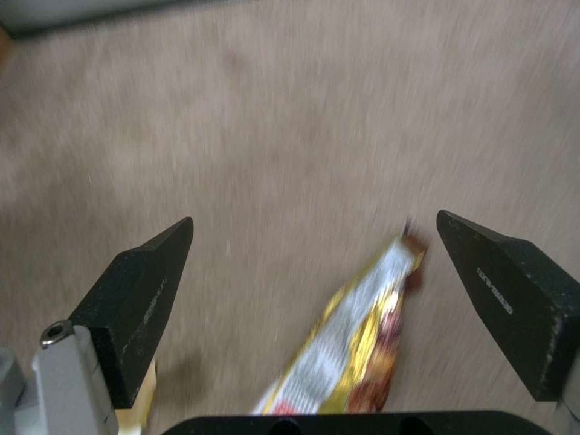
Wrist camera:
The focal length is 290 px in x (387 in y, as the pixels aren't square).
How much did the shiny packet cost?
Can't tell from the photo.
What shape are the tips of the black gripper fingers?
Tapered, wedge-like points
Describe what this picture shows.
A gripper with two black fingers is held open above a beige carpet-like surface, with a shiny gold and silver wrapper lying between and below the fingers.
Tell me how far into the scene the surface at (81, 92) sits, measured from the camera. Report lengths in cm. A rough figure will do.
approximately 42 centimeters
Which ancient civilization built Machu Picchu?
The Inca
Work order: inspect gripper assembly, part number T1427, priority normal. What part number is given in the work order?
T1427
quick q: the surface at (144, 132) farther from cam than the shiny yellow-silver wrapper at pixel (356, 344)? (Y/N)
Y
which of the surface at (194, 23) and the surface at (542, 331) does the camera see from farther away
the surface at (194, 23)
